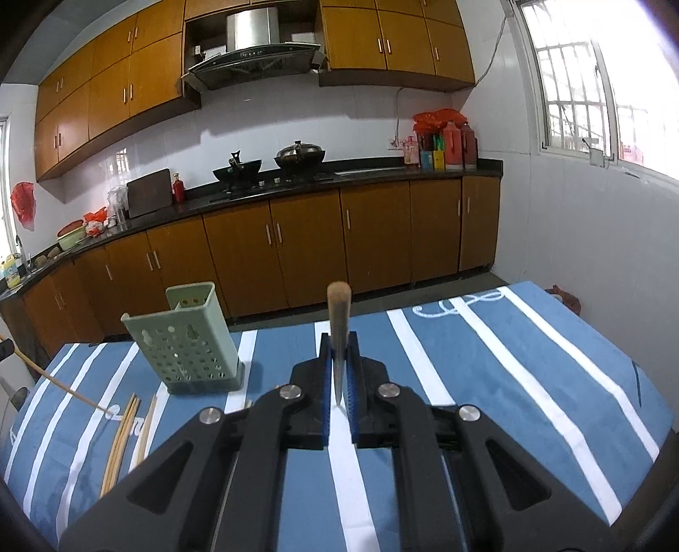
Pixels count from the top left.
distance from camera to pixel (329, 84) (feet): 5
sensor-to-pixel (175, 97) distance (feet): 3
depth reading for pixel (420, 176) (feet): 5
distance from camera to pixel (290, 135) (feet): 5
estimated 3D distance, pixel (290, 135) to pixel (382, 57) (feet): 3
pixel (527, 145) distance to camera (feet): 4
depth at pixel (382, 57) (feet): 4
